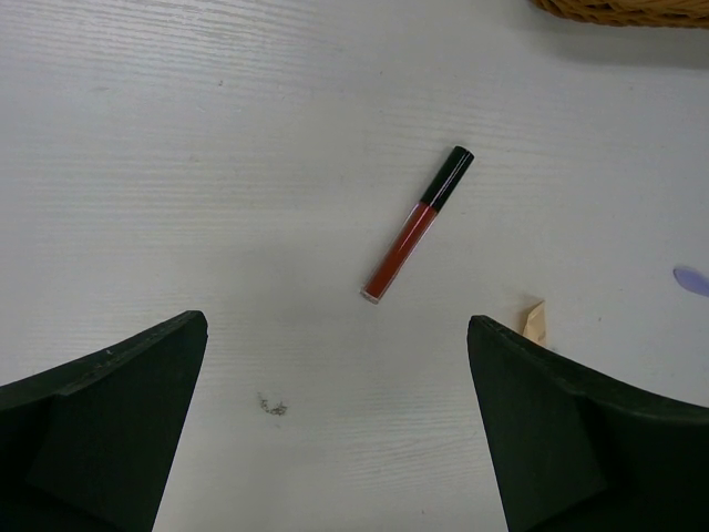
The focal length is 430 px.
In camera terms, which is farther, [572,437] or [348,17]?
[348,17]

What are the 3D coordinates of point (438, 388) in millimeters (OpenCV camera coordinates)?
(60, 79, 296)

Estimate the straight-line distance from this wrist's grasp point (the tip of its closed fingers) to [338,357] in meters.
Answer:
0.13

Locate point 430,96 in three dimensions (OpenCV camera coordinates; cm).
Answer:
(4.5, -9.9, 24.3)

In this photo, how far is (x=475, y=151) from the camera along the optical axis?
25.7cm

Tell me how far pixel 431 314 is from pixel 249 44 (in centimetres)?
18.7

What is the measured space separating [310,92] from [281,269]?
9.9 centimetres

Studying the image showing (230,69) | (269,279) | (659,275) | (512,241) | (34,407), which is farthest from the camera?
(659,275)

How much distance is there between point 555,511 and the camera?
0.09 meters

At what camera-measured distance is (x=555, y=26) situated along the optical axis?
247 millimetres

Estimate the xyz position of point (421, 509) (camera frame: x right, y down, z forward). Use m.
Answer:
(0.054, 0.177, 0.322)

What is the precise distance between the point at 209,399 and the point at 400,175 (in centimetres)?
17.7

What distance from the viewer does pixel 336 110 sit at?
23.5 cm

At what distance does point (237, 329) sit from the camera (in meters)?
0.26

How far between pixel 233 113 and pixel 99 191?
0.263 feet

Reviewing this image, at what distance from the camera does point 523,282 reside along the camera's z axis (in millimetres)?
288

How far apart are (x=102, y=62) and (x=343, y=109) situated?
0.397 ft

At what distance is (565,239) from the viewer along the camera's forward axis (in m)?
0.29

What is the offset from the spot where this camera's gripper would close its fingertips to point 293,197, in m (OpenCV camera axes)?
(-0.026, -0.059, 0.094)

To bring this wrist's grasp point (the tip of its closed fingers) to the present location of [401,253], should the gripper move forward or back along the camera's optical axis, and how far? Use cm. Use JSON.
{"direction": "forward", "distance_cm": 10.8}

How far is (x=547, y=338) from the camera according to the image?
11.94 inches

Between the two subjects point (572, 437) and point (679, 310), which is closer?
point (572, 437)

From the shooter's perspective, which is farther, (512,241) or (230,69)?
(512,241)

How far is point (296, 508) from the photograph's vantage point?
11.77 inches

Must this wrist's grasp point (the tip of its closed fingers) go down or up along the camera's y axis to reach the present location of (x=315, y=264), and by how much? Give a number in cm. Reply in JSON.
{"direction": "up", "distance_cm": 2.2}

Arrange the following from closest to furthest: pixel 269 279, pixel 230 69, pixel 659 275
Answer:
pixel 230 69 → pixel 269 279 → pixel 659 275

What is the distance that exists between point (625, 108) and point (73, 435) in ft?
1.06
